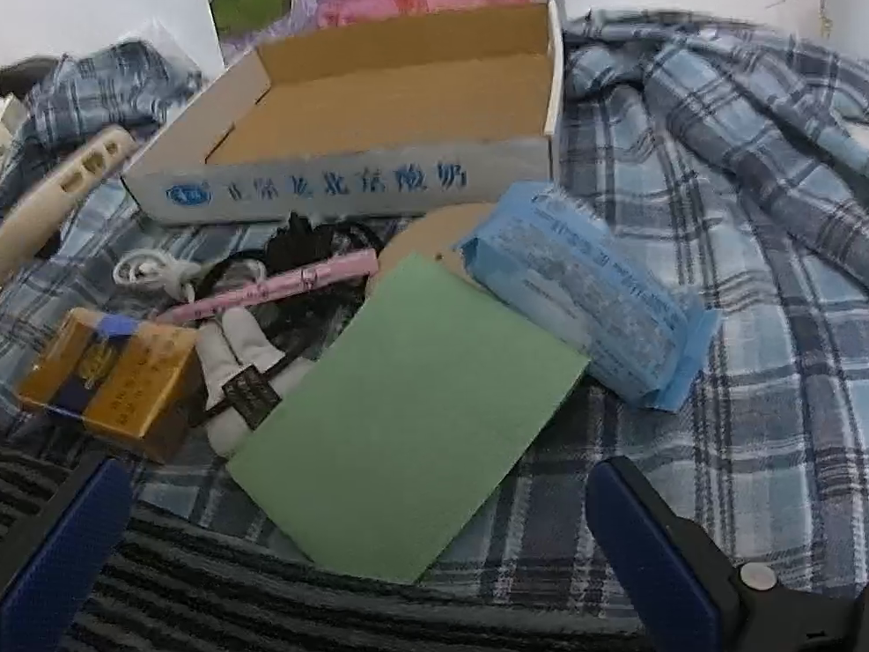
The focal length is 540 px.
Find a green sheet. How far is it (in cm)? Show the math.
Pixel: (436, 387)
Endpoints: (325, 354), (490, 493)
Size in pixels = √((490 - 325)² + (493 - 354)²) = 216 px
Real size ≈ 6.3 cm
Distance from the camera = focal length × real size / size in pixels = 540 × 6.3 / 216 = 15.8 cm
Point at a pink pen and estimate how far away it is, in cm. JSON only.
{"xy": [363, 263], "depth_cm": 20.3}
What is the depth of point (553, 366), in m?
0.155
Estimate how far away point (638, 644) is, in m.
0.092
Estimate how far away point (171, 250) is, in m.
0.291
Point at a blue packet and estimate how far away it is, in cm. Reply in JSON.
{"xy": [539, 251], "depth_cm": 15.2}
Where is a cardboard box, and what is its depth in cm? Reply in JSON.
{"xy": [416, 112], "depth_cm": 31.4}
